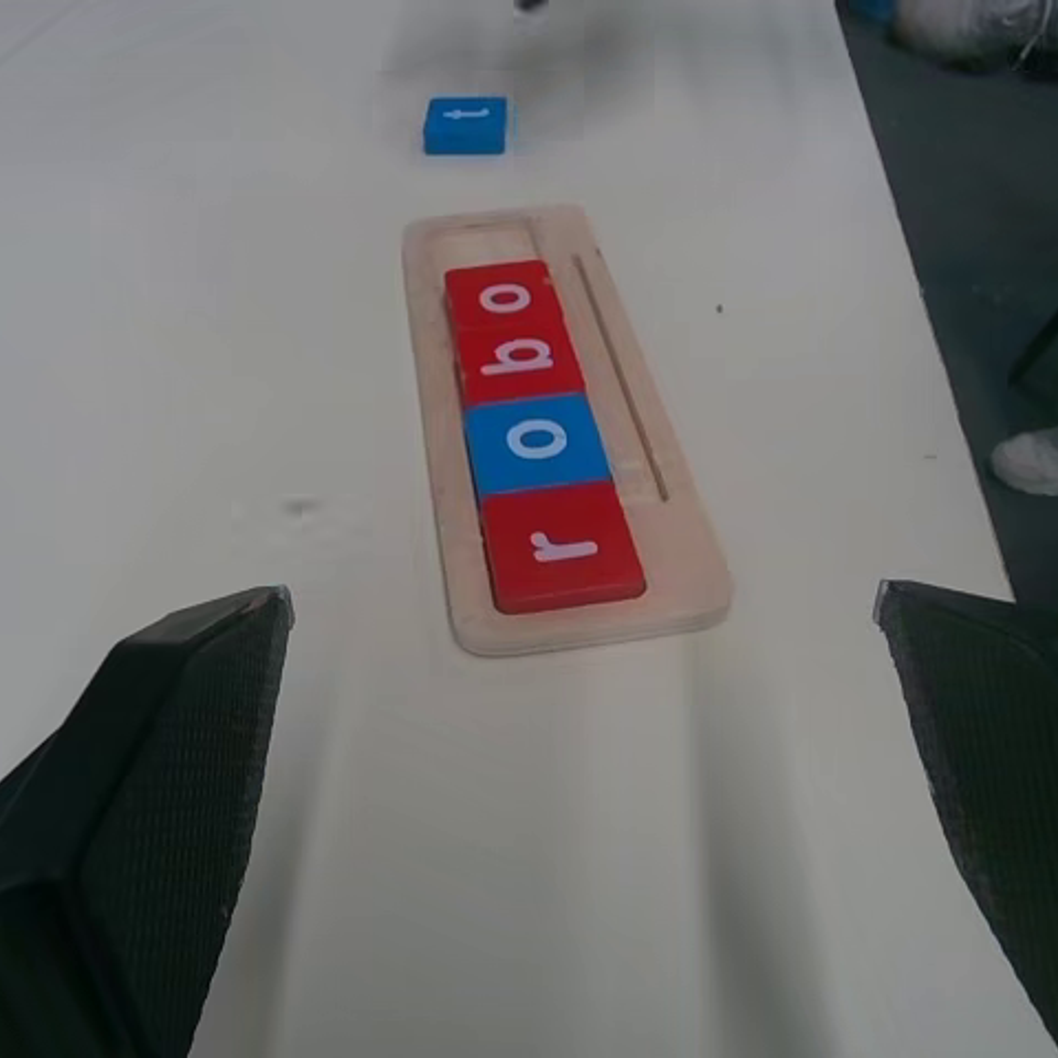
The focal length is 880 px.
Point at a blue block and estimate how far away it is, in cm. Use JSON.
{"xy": [541, 441], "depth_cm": 21.4}
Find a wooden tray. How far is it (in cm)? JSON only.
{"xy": [686, 574], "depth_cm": 19.3}
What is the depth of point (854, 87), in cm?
35.2
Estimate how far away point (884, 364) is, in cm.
24.0
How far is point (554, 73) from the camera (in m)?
0.369
